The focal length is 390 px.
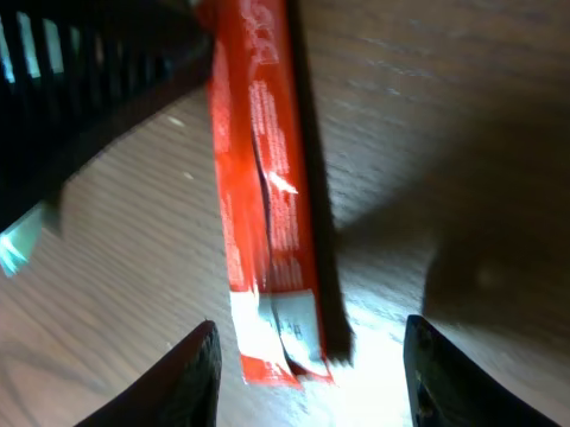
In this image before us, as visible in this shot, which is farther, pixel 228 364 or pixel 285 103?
pixel 228 364

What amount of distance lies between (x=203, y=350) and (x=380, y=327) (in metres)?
0.051

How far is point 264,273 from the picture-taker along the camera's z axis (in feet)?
0.349

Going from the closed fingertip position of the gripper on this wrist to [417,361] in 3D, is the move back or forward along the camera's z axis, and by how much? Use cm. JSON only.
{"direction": "back", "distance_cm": 2.1}

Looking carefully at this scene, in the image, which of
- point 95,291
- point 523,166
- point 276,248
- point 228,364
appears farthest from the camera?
point 95,291

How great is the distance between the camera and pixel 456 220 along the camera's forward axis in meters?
0.092

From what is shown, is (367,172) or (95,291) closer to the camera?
(367,172)

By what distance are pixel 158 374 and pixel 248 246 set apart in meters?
0.044

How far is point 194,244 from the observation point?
0.134m

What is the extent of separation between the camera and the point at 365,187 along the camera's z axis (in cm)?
10.1

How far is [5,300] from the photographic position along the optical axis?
204 millimetres

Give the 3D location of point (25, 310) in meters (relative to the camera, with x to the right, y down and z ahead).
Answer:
(-0.129, 0.048, 0.197)

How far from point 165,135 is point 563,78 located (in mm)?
111

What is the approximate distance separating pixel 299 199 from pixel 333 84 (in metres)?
0.031

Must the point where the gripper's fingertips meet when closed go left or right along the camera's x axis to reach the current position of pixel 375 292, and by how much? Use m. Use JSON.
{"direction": "right", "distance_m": 0.021}

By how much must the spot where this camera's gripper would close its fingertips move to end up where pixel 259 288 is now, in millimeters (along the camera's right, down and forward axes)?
(-12, -14, 13)

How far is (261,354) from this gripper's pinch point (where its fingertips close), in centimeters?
2.1

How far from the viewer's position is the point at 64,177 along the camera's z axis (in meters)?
0.092

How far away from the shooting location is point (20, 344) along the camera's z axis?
0.206 m

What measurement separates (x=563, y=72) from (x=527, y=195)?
0.026 m

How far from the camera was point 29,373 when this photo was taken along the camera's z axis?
0.209 metres

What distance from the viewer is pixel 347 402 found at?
11.9 cm

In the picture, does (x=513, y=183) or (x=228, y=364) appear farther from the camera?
(x=228, y=364)

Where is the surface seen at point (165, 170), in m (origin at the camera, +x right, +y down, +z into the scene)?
(-0.040, -0.015, 0.133)

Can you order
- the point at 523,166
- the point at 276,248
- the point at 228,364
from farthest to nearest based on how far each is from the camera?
the point at 228,364, the point at 276,248, the point at 523,166

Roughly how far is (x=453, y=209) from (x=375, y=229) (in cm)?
2.0

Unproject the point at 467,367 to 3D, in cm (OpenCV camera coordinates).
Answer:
(3.2, 2.7, 6.6)
